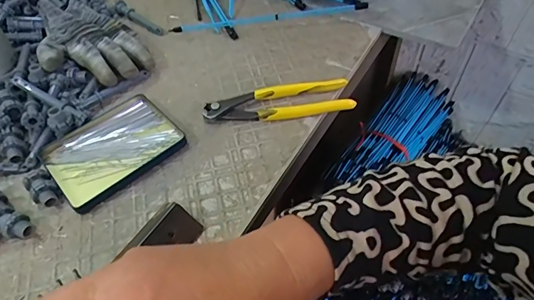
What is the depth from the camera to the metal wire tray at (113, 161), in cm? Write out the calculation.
Opposite edges: (60, 189), (168, 116)
Real size across the line of sight ≈ 13.9 cm
Size in the image = √((168 - 60)² + (189 - 116)²) = 130 px
Focal length ≈ 400 px
Depth = focal length × real size / size in the image = 400 × 13.9 / 130 = 42.8 cm
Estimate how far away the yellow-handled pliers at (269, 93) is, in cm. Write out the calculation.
Opposite edges: (205, 104), (344, 86)
Real size across the line of sight ≈ 15.7 cm
Size in the image = √((344 - 205)² + (104 - 86)²) = 140 px
Depth = focal length × real size / size in the image = 400 × 15.7 / 140 = 44.9 cm
